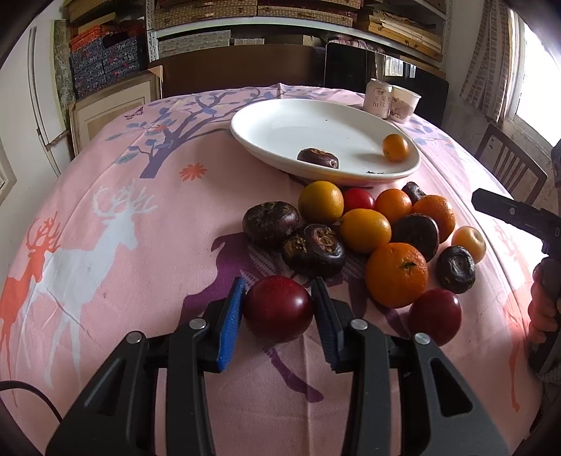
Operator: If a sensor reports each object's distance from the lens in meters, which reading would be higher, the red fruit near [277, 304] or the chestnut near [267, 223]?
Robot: the chestnut
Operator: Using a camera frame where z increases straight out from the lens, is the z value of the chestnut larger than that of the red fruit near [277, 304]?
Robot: yes
